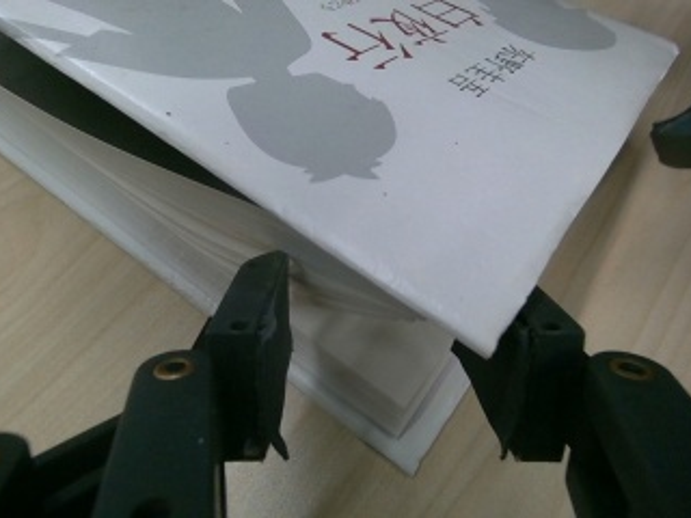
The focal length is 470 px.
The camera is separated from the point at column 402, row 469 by 126mm.
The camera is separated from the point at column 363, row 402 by 125mm.
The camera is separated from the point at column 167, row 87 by 92mm.
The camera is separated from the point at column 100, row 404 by 134mm.
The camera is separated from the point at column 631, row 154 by 176mm.
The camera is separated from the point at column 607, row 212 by 164mm.
